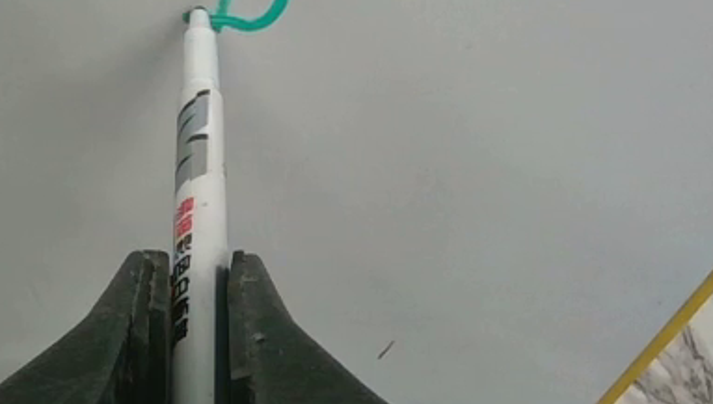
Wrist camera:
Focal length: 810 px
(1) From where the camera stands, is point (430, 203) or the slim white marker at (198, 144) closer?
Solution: The slim white marker at (198, 144) is in front.
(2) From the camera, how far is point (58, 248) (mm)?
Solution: It's roughly 241mm from the lens.
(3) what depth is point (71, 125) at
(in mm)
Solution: Looks like 212mm.
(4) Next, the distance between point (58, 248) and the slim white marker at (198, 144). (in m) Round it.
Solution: 0.11m
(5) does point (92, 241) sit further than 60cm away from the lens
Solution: no
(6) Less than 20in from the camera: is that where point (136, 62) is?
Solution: yes
